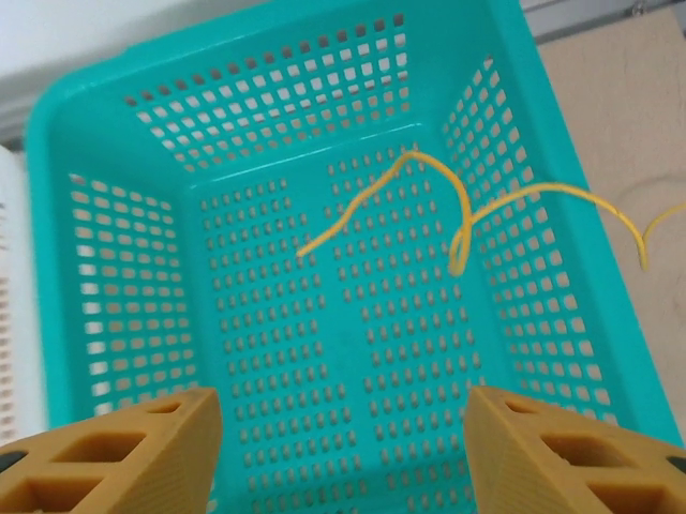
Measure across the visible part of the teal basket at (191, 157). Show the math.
Physical span ~ 26.1 cm
Opposite edges: (46, 364), (587, 184)
Apparent span = sqrt((587 - 46)**2 + (364 - 184)**2) = 570 px
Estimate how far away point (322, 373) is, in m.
0.28
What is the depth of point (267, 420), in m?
0.28
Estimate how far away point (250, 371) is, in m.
0.29
